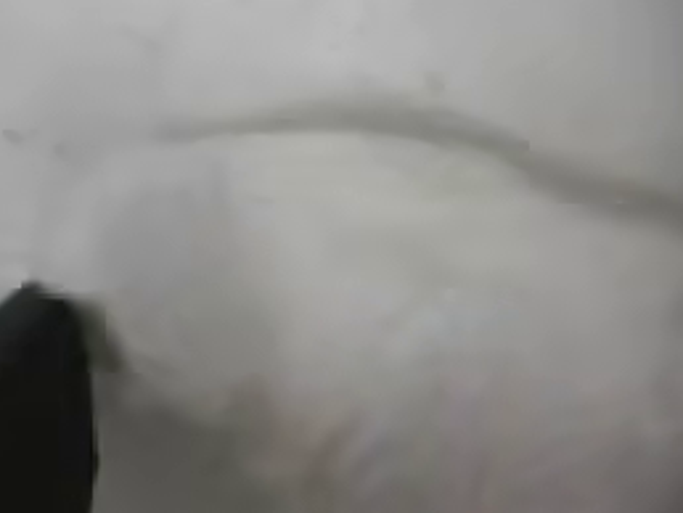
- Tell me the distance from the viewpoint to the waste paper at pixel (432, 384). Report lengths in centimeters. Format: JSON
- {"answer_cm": 11.2}
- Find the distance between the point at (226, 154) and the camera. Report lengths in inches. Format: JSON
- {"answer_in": 4.4}
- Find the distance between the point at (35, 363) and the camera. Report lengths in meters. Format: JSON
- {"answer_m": 0.109}
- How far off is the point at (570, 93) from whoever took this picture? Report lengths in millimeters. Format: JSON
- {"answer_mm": 106}
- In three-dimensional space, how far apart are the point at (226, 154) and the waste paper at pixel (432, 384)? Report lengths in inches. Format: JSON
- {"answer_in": 1.0}
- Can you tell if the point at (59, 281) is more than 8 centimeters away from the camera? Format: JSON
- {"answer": true}
